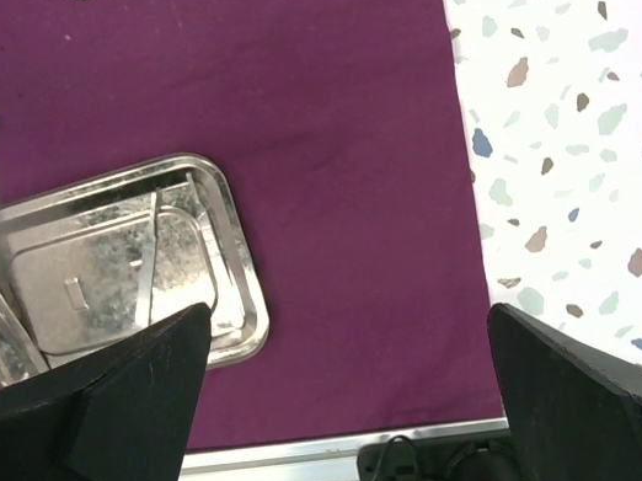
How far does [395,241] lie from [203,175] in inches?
5.97

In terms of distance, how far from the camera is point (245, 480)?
0.411 m

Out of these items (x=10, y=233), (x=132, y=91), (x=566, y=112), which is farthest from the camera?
(x=10, y=233)

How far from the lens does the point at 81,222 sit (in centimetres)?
39.1

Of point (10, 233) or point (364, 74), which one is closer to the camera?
point (364, 74)

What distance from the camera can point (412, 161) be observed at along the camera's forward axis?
0.350m

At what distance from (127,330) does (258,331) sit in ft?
0.361

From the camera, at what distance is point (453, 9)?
0.333 meters

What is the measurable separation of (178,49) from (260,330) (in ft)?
0.709

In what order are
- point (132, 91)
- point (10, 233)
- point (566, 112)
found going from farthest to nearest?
point (10, 233) → point (132, 91) → point (566, 112)

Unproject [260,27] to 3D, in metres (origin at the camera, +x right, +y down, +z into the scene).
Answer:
(-0.043, -0.151, 0.350)

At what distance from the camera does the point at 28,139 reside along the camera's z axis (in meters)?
0.386

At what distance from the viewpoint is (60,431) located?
0.249 ft

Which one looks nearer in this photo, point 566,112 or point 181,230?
point 566,112

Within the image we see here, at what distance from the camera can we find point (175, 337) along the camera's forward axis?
122mm

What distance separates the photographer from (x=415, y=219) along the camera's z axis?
1.168 feet

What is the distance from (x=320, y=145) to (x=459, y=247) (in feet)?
0.417

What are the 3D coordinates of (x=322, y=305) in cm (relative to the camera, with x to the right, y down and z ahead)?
(0.2, 5.1, 37.5)

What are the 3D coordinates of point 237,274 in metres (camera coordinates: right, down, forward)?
(-0.063, 0.027, 0.378)

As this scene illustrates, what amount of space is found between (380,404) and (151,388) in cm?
30.3

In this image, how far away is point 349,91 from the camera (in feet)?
1.142

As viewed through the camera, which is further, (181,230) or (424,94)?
(181,230)

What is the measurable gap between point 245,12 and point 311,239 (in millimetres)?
168
